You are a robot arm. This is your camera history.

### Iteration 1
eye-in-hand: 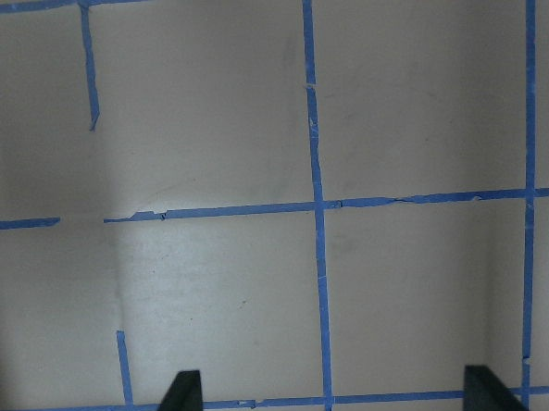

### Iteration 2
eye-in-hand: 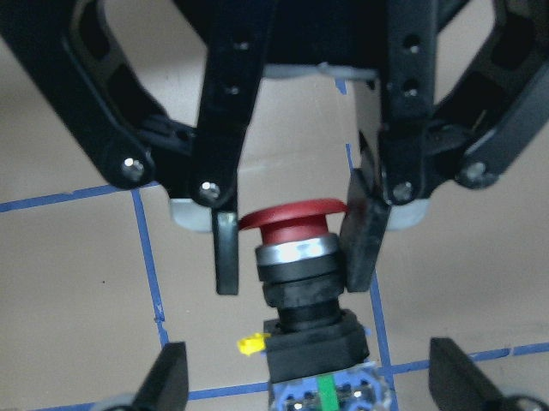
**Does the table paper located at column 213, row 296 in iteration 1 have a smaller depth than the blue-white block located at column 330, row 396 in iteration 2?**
no

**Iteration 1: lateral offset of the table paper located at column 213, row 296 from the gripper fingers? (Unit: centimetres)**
left by 11.2 centimetres

